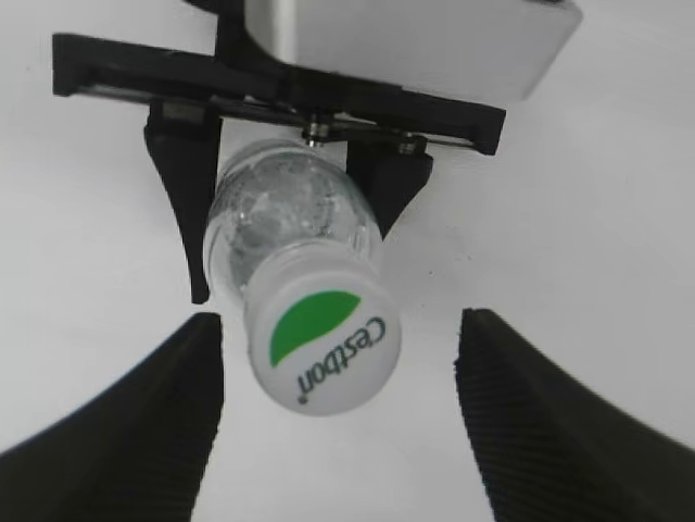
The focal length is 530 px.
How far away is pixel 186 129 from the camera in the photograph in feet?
0.587

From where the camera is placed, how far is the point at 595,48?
0.291 meters

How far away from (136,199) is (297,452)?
0.524 ft

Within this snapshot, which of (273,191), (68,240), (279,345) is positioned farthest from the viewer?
(68,240)

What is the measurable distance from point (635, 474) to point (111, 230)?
25.2 cm

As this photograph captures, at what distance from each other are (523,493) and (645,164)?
0.277 meters

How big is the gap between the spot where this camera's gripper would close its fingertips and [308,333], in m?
0.023

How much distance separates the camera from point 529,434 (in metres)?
0.084

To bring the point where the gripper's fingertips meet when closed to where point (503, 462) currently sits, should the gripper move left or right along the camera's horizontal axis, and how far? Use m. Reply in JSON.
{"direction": "right", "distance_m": 0.029}

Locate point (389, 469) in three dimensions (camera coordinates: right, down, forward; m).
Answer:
(0.022, 0.129, 0.304)

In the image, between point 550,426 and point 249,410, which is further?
point 249,410

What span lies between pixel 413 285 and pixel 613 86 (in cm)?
15.5

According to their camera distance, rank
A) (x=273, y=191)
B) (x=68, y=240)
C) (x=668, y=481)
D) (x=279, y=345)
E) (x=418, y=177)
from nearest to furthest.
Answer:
(x=668, y=481) < (x=279, y=345) < (x=273, y=191) < (x=418, y=177) < (x=68, y=240)

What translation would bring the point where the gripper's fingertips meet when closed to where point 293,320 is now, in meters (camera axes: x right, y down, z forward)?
(-0.009, -0.011, -0.021)

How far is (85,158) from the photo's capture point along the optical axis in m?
0.254

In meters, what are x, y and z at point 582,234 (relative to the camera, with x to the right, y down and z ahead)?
(0.134, -0.004, 0.309)

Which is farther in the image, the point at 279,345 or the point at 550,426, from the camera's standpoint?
the point at 279,345

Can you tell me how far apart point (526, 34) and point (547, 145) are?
193mm

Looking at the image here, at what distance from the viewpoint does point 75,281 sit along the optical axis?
264 mm

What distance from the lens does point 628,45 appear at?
0.964 ft

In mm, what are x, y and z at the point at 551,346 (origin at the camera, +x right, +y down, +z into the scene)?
(118, 62, 315)

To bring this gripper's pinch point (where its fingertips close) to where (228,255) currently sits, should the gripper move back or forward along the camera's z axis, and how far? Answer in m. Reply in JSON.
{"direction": "forward", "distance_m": 0.034}

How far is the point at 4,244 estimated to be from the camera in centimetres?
25.6

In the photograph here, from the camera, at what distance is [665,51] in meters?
0.299

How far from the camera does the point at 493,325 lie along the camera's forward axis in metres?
0.108

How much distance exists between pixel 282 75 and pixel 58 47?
0.071 meters

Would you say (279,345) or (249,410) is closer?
(279,345)
